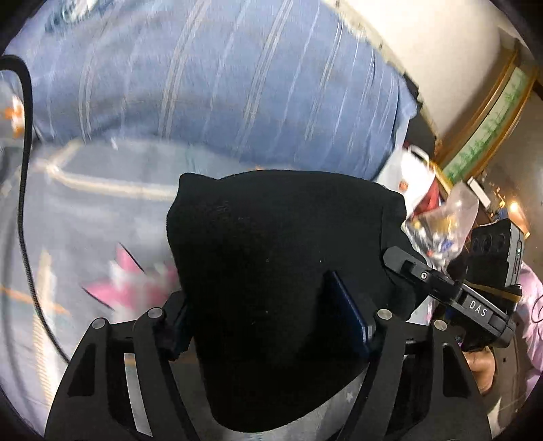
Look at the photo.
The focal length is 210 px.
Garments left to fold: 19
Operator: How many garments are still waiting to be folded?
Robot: 19 garments
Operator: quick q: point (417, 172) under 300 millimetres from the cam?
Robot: no
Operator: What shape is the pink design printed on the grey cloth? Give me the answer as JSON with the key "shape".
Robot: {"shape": "star"}
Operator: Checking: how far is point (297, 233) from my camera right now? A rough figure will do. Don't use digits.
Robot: one hundred twenty-six millimetres
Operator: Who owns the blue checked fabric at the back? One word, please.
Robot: Unknown
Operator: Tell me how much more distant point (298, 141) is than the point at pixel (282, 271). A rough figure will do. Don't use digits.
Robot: three hundred forty-four millimetres
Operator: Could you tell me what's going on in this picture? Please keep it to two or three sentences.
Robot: A bundle of black fabric is held up in front of the camera, above a pale grey patterned cloth with a pink star on it. Blue checked fabric lies behind it, and black robotic gripper parts show at the bottom and on the right. A pale wall and a framed surface are visible in the upper right.
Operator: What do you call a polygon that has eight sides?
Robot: An octagon
